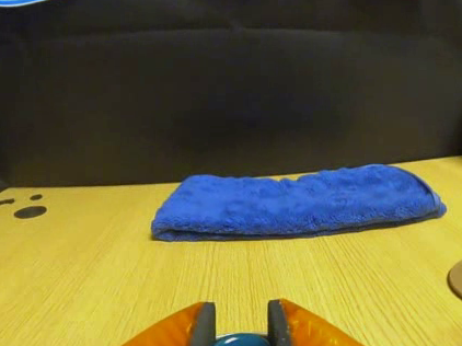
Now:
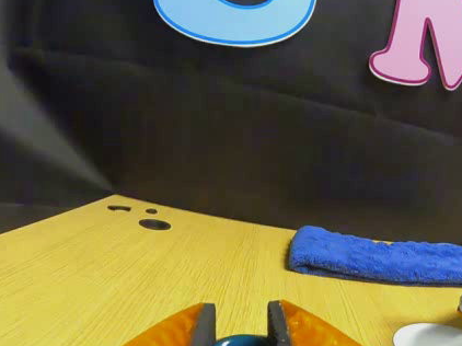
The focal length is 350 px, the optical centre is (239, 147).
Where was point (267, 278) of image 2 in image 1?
[122, 255]
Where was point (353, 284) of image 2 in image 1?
[232, 243]
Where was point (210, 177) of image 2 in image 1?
[77, 147]
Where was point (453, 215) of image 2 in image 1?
[377, 128]
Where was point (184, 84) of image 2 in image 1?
[17, 57]
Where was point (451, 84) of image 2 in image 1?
out of view
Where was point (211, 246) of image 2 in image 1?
[78, 225]
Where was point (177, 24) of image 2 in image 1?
out of view
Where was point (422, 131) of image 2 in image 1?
[298, 36]
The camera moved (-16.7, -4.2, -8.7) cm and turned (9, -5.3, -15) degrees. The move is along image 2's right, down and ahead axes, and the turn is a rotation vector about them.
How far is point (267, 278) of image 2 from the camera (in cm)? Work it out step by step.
Same point in image 1: (122, 255)
Lens distortion: too large to triangulate
Depth by eye ≈ 42.3 cm
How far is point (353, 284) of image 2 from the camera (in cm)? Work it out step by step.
Same point in image 1: (232, 243)
Lens distortion: too large to triangulate
Depth by eye ≈ 42.9 cm
